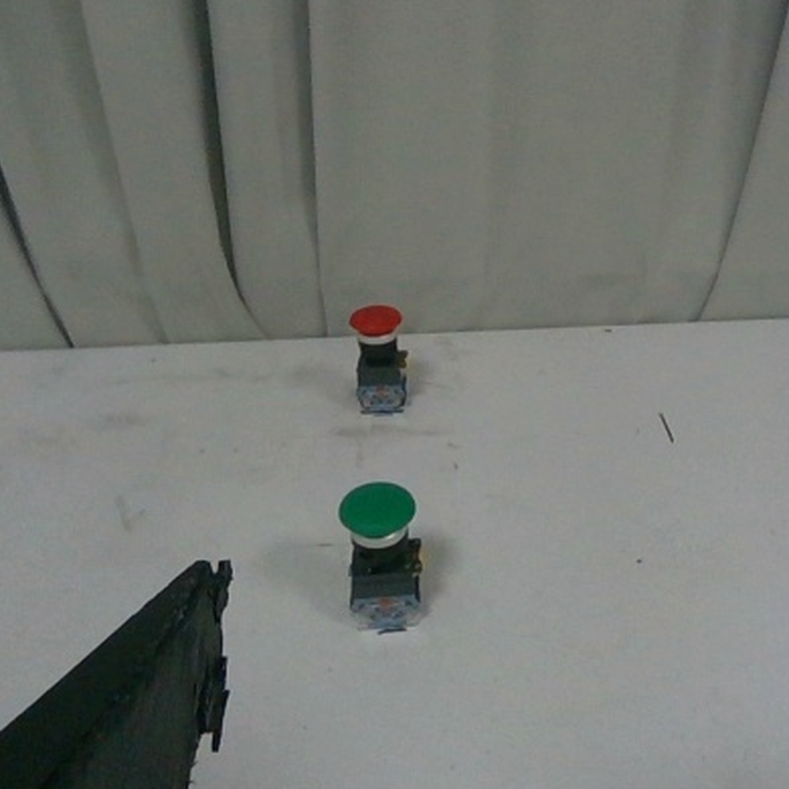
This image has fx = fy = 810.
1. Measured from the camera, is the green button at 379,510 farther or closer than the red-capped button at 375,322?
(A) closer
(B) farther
A
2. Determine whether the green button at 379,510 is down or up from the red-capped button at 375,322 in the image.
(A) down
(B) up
A
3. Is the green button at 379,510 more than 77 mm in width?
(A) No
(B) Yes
A
